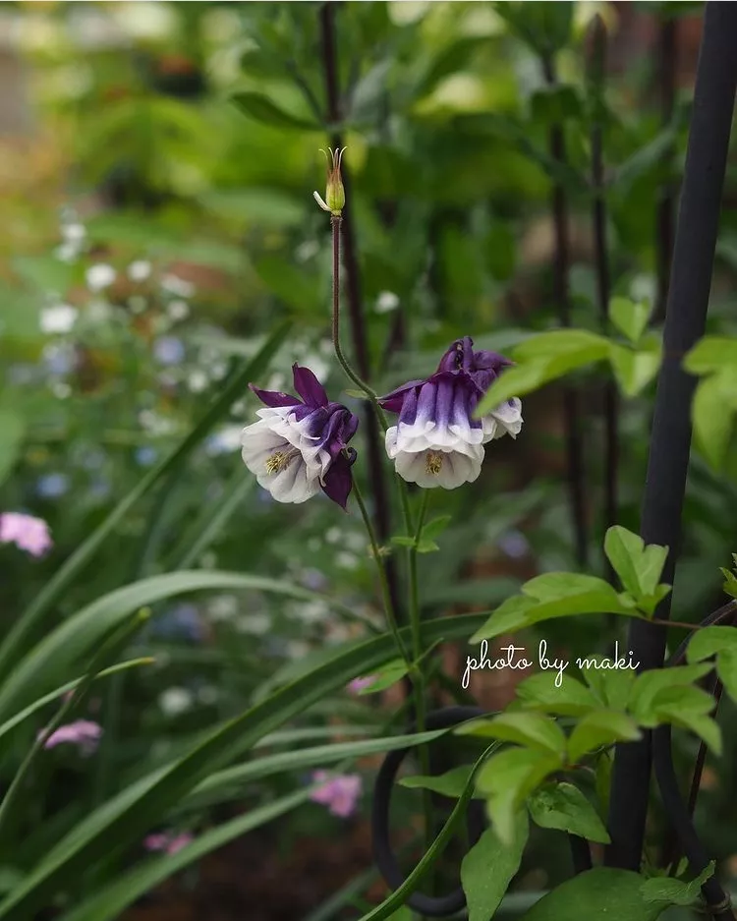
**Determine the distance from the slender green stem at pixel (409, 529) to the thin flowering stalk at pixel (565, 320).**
Roughly 0.323 m in a straight line.

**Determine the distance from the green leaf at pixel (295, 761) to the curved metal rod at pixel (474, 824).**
Roughly 0.082 m in a straight line.

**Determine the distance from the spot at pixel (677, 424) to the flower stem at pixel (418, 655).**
Roughly 0.152 m in a straight line.

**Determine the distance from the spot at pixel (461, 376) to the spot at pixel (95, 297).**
Roughly 0.682 m in a straight line.

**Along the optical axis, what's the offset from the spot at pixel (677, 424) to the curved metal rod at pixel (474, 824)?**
Approximately 0.092 m.

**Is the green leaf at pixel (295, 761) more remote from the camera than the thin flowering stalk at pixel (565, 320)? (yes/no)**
No.

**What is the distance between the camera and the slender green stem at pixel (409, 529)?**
Roughly 0.623 m.

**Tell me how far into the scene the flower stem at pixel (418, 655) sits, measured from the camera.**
Roughly 0.662 m from the viewpoint.

